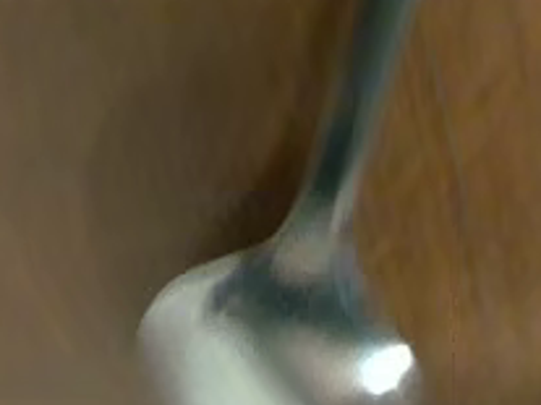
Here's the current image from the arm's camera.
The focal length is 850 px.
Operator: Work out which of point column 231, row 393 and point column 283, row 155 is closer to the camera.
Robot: point column 283, row 155
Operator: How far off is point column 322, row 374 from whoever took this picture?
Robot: 12.8 centimetres
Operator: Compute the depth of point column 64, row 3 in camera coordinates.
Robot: 11.2 centimetres
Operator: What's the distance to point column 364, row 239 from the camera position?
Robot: 11.6 centimetres
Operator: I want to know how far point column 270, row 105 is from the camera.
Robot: 10.9 centimetres
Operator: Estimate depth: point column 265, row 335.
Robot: 12.5 centimetres
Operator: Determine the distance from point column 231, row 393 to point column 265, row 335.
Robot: 1.6 centimetres
